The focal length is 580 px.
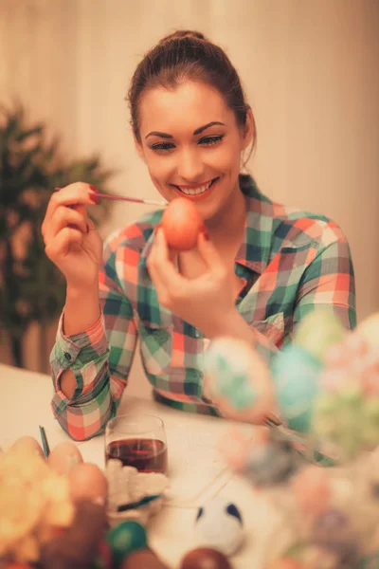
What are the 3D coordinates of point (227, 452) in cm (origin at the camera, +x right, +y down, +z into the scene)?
(3, 15, 52)

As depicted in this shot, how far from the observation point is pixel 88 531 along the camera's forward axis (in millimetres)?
536

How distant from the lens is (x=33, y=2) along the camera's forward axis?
8.90 ft

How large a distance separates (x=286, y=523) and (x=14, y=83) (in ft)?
8.98

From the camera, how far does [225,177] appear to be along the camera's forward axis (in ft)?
3.85

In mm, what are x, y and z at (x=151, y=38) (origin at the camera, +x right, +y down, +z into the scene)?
(-164, -1051, 2496)

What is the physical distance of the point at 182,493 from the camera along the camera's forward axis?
84 centimetres

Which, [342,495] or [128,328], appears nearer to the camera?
[342,495]

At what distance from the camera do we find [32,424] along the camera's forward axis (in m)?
1.14

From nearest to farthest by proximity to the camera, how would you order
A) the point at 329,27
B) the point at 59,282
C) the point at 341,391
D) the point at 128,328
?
the point at 341,391
the point at 128,328
the point at 329,27
the point at 59,282

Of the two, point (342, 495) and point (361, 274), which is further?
point (361, 274)

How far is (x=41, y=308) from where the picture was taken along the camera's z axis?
2619 mm

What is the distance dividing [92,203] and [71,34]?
200 centimetres

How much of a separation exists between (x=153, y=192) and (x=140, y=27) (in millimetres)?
696

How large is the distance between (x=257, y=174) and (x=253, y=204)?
3.48ft

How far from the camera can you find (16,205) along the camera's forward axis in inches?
99.4

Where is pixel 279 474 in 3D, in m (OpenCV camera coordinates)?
(0.08, 0.17, 0.51)

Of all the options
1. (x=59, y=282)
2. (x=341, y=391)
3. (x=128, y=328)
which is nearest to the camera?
(x=341, y=391)

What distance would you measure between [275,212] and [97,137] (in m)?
1.61

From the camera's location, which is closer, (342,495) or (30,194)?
(342,495)

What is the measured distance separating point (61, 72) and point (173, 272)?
237cm

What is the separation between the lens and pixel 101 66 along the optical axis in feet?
8.68

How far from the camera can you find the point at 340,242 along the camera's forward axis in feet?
4.06
